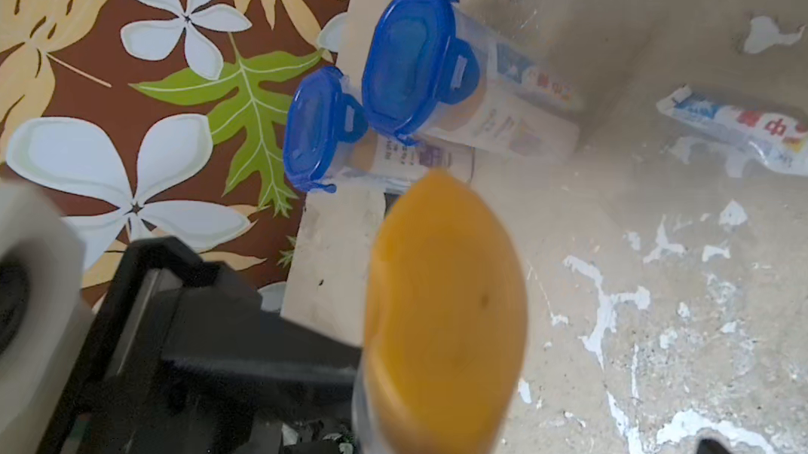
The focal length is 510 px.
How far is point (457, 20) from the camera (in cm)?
28.4
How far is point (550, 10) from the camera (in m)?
0.42
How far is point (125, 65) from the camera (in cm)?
60.8
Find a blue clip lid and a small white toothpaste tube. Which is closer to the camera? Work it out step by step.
Blue clip lid: pixel (323, 118), depth ≈ 36.9 cm
Small white toothpaste tube: pixel (766, 137), depth ≈ 27.4 cm
Compare the depths: 27.4 < 36.9
Answer: small white toothpaste tube
